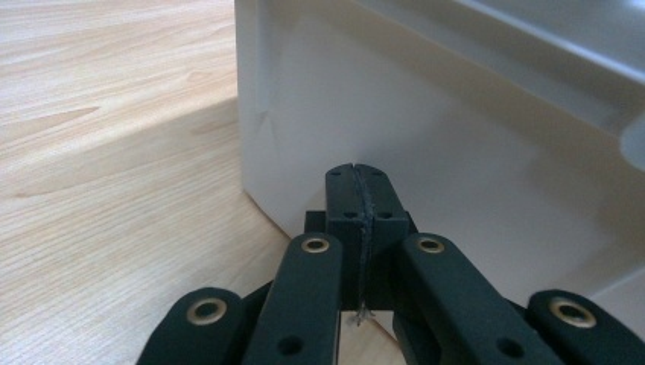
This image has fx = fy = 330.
Who's closer to the camera, the white wall at pixel (457,152) or the spot at pixel (239,294)?
The white wall at pixel (457,152)
How far is the white wall at pixel (457,152) to the spot at pixel (123,234)?
About 15.0 centimeters
At what distance from the camera does the spot at pixel (203,92) appear?
About 24.3 centimeters
the depth at the spot at pixel (621,228)?
About 6.3 centimeters
Please tell me the depth of the spot at pixel (203,254) as seen from the camera.
About 15.5 centimeters
Guess how far the spot at pixel (123,234) is from the lens.
About 15.5 centimeters
Is the spot at pixel (116,210) less than 30 centimeters away from where the picture was taken? Reply YES or NO.
YES
